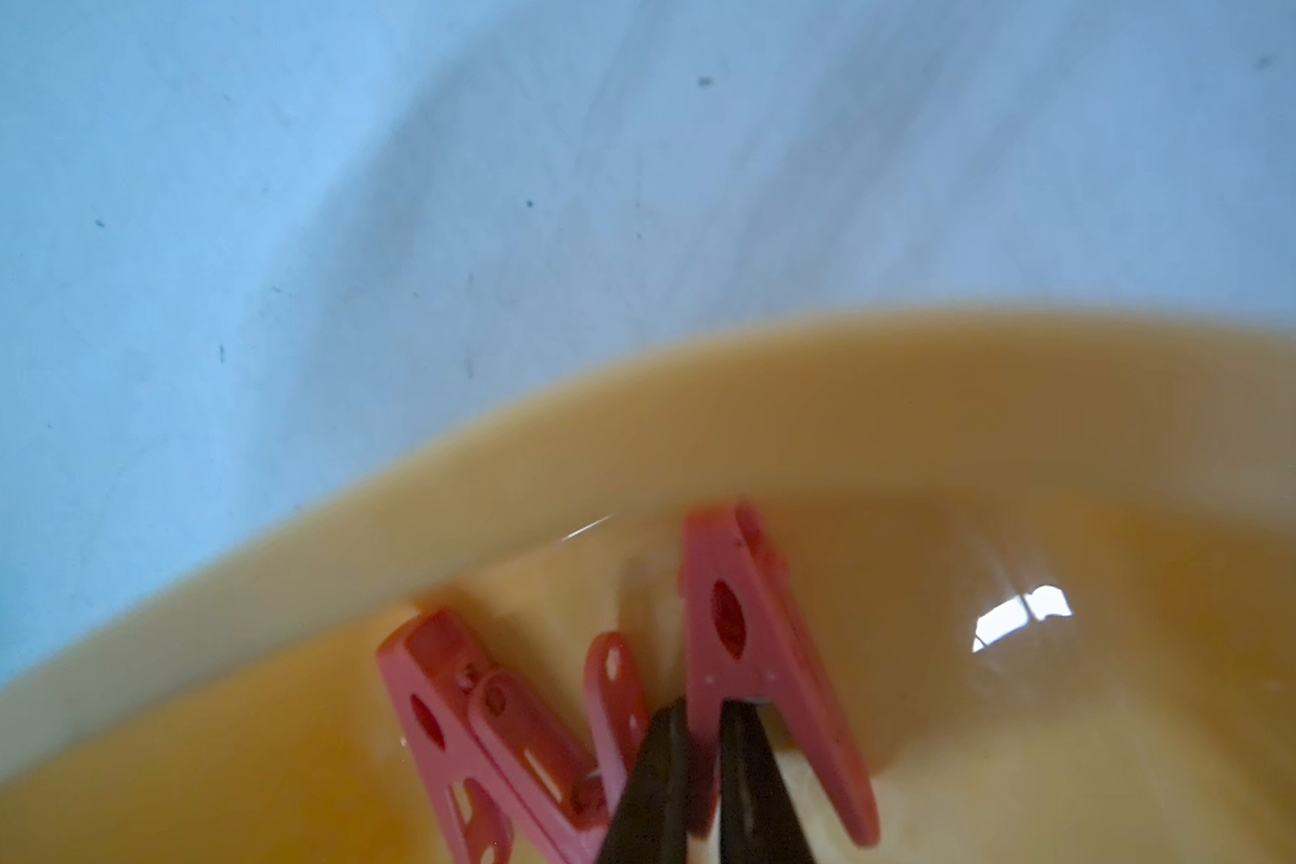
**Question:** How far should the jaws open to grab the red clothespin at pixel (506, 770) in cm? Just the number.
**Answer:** 2.8

